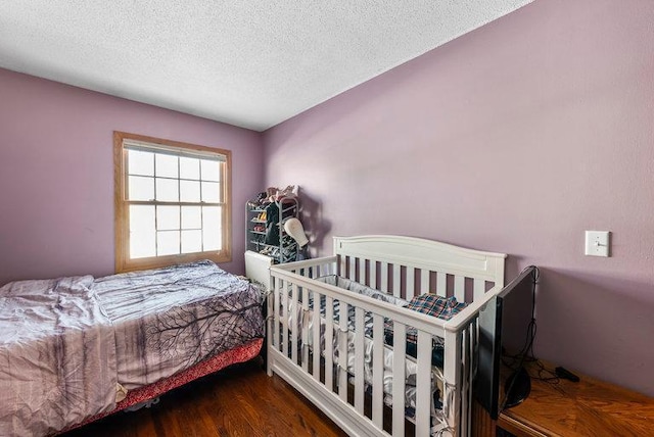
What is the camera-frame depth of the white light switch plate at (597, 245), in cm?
123.0
